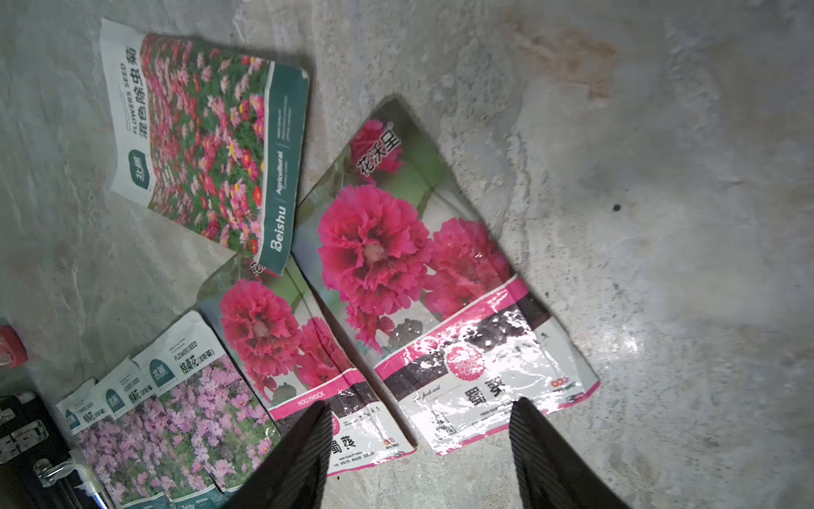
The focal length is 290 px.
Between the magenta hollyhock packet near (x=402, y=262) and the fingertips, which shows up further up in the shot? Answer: The magenta hollyhock packet near (x=402, y=262) is further up in the shot.
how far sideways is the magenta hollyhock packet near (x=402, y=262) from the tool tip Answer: Approximately 0.008m left.
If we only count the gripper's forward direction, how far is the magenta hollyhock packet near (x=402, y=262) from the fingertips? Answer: Approx. 0.082m.
